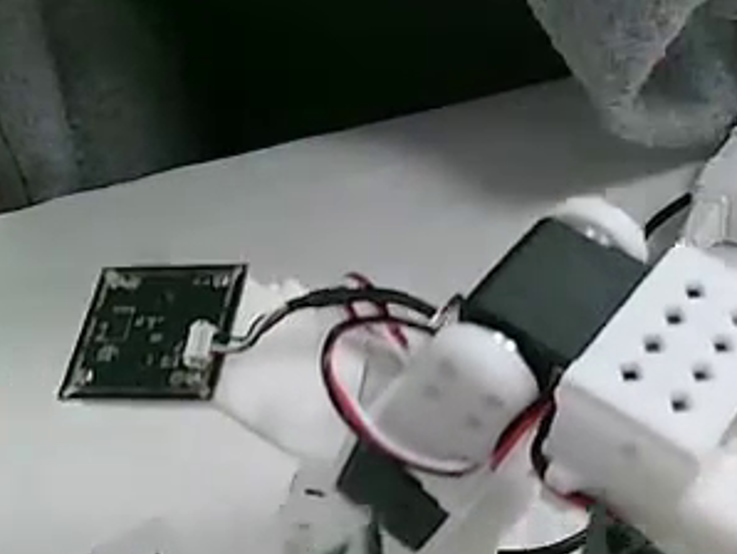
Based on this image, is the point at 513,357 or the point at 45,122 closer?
the point at 513,357

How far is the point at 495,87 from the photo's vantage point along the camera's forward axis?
633 mm

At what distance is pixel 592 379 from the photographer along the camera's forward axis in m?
0.20

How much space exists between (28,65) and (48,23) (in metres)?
0.03

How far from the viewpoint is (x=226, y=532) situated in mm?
386

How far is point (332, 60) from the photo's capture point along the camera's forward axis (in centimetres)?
63.4

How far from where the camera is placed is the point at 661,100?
0.49 meters

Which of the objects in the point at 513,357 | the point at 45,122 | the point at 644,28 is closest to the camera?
the point at 513,357

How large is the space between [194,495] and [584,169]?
0.24 metres

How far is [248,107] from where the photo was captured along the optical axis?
26.54 inches

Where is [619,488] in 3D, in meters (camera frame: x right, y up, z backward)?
(0.047, -0.040, -0.206)

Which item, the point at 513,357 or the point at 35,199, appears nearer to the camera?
the point at 513,357

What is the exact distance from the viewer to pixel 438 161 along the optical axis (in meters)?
0.54

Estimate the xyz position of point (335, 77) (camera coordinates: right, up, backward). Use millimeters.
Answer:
(-19, 112, -643)

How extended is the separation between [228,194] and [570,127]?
0.551ft

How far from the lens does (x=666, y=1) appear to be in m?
0.43

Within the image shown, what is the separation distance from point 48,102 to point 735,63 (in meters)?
0.34

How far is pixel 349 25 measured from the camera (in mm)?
612

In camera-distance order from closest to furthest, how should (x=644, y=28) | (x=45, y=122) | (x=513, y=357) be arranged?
(x=513, y=357) < (x=644, y=28) < (x=45, y=122)

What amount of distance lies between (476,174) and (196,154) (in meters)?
0.20

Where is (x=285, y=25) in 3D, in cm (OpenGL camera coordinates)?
(-4.5, 13.6, -61.9)

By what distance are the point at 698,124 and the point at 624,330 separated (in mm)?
304
